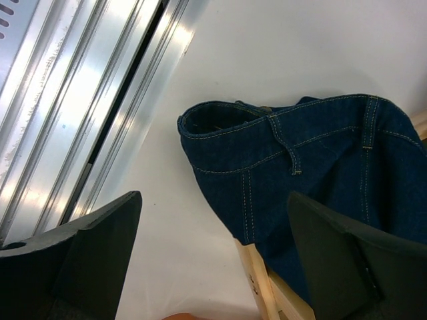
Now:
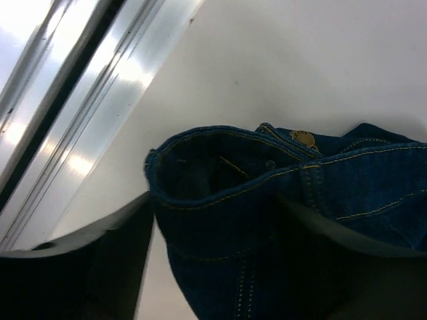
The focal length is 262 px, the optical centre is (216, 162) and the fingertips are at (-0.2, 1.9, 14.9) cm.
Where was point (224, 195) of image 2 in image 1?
[221, 132]
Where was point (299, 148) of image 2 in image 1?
[260, 110]
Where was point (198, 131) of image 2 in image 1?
[201, 104]
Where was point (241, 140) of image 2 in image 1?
[225, 109]
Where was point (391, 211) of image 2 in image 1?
[323, 138]
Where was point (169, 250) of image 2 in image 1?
[194, 168]
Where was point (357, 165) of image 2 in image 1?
[296, 114]
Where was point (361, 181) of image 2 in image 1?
[301, 123]
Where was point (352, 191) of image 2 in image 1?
[297, 129]
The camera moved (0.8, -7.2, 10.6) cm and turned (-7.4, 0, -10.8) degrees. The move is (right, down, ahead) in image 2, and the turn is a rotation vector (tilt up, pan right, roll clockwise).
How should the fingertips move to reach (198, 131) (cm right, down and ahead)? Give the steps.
Match in image 1: (201, 104)
Lens distortion: small
Without the rotation = (201, 104) rotated by (7.4, 0, 10.8) degrees = (215, 66)
Shift in y = 66 - 131 = -65 px
Pixels from centre = 66 - 162 = -96 px
Depth = (focal length · move down - pixels from centre · move ahead) / shift = (262 · (-7.2) - (-96) · 10.6) / (-65) = (-1886.4 - (-1017.6)) / (-65) = -868.8 / (-65) = 13.4 cm
Right of the camera = (x - centre x) · depth / focal length = (198 - 216) · 13.4 / 262 = -0.9 cm
Down from the camera = (y - centre y) · depth / focal length = (131 - 162) · 13.4 / 262 = -1.6 cm
From the fingertips = (right, down, depth) - fingertips = (-0.9, -1.6, 13.4) - (-0.2, 1.9, 14.9) = (-0.7, -3.5, -1.5) cm
Between the fingers? no
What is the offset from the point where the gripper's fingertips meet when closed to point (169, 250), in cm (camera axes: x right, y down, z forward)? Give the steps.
Match in image 1: (194, 168)
Lens distortion: small
Without the rotation = (194, 168) rotated by (7.4, 0, 10.8) degrees = (196, 130)
Shift in y = 130 - 250 = -120 px
Pixels from centre = 130 - 162 = -32 px
Depth = (focal length · move down - pixels from centre · move ahead) / shift = (262 · (-7.2) - (-32) · 10.6) / (-120) = (-1886.4 - (-339.2)) / (-120) = -1547.2 / (-120) = 12.9 cm
Right of the camera = (x - centre x) · depth / focal length = (169 - 216) · 12.9 / 262 = -2.3 cm
Down from the camera = (y - centre y) · depth / focal length = (250 - 162) · 12.9 / 262 = 4.3 cm
From the fingertips = (right, down, depth) - fingertips = (-2.3, 4.3, 12.9) - (-0.2, 1.9, 14.9) = (-2.1, 2.4, -2.0) cm
Between the fingers? maybe
